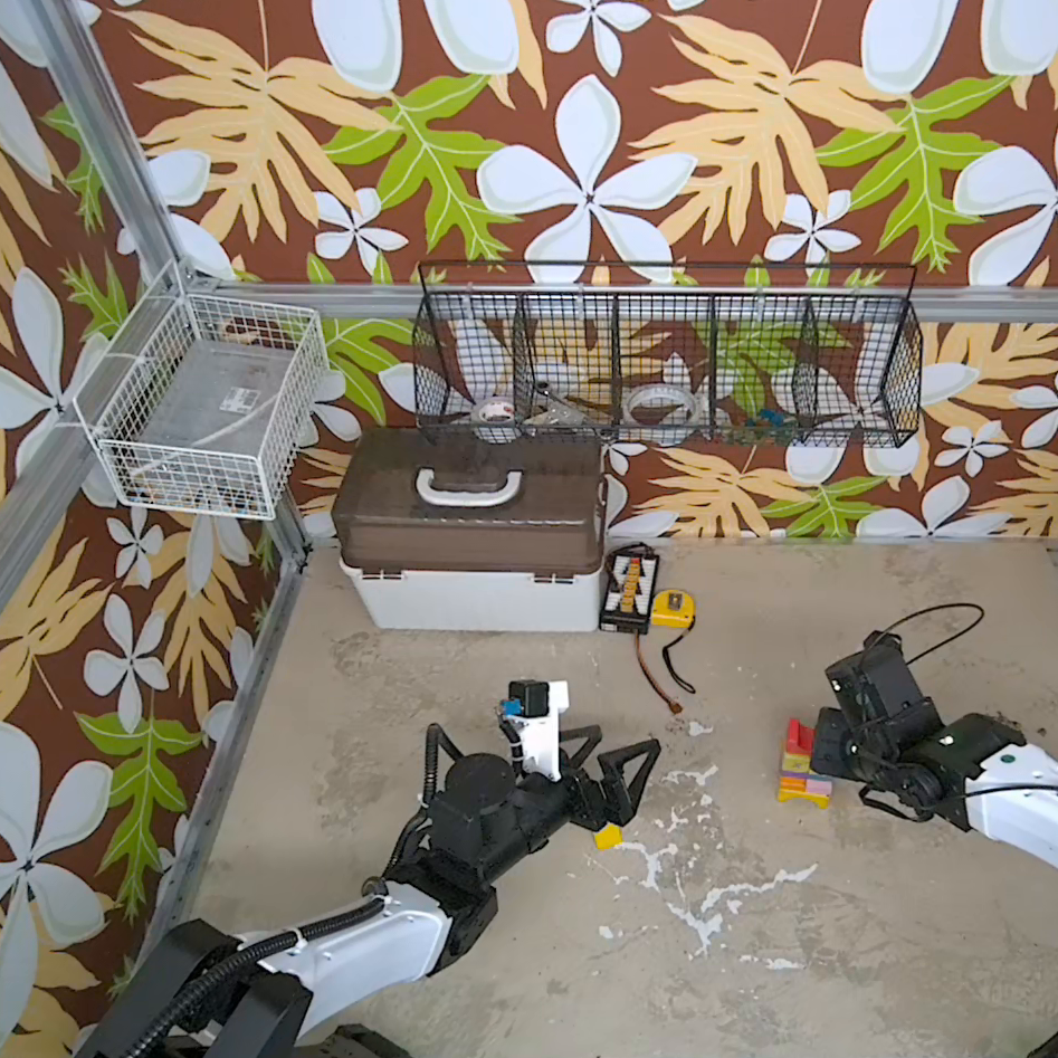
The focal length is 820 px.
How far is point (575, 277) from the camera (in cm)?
94.4
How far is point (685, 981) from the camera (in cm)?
84.3
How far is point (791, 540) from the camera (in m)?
1.26
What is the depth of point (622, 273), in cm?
93.9
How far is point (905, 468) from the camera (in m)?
1.17
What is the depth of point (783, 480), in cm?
118.3
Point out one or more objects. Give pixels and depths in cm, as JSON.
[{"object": "brown lid white toolbox", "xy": [453, 532], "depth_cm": 97.3}, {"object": "yellow tape measure", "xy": [673, 607], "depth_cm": 112.7}, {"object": "black charging board yellow connectors", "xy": [632, 571], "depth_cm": 117.3}]
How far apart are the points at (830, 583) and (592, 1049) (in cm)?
68.9
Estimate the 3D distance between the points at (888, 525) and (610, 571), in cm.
43.4
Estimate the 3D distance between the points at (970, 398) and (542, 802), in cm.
76.8
